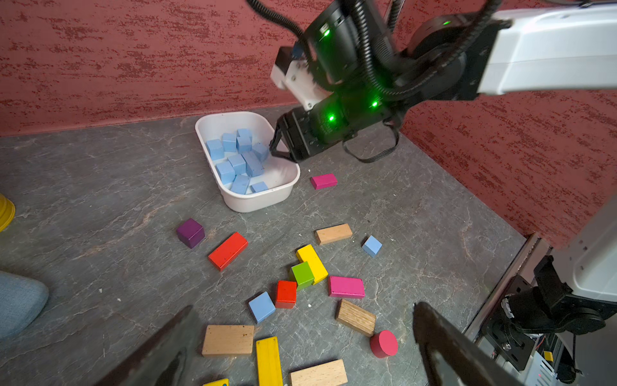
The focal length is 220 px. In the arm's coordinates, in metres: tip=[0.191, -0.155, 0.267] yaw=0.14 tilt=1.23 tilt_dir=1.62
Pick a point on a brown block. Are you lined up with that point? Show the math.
Brown block: pixel (356, 318)
Where the gripper would land if it went straight down: (261, 374)
Gap right in the picture ≈ 0.140 m
Gap up in the picture ≈ 0.067 m
Picture right, in the arm's axes = (cos(yaw), sin(yaw)) = (cos(0.14), sin(0.14)) = (0.990, 0.140)
Picture up, in the arm's axes = (-sin(yaw), cos(yaw)) = (-0.140, 0.990)
Move = gap right · picture right + gap up · picture up = 0.140 · (0.990, 0.140) + 0.067 · (-0.140, 0.990) = (0.129, 0.086) m
New position = tip + move = (0.191, -0.155) + (0.129, 0.086) = (0.320, -0.069) m
Distance to move = √(0.129² + 0.086²) = 0.155 m
Lined up (within 0.02 m)? 0.155 ≥ 0.02, so no
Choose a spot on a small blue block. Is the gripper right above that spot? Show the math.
Small blue block: pixel (262, 306)
Where the gripper would land if it went straight down: (261, 374)
Gap right in the picture ≈ -0.009 m
Gap up in the picture ≈ 0.075 m
Picture right, in the arm's axes = (cos(yaw), sin(yaw)) = (cos(0.14), sin(0.14)) = (0.990, 0.140)
Picture up, in the arm's axes = (-sin(yaw), cos(yaw)) = (-0.140, 0.990)
Move = gap right · picture right + gap up · picture up = -0.009 · (0.990, 0.140) + 0.075 · (-0.140, 0.990) = (-0.019, 0.073) m
New position = tip + move = (0.191, -0.155) + (-0.019, 0.073) = (0.172, -0.082) m
Distance to move = √((-0.019)² + 0.073²) = 0.075 m
Lined up (within 0.02 m)? 0.075 ≥ 0.02, so no
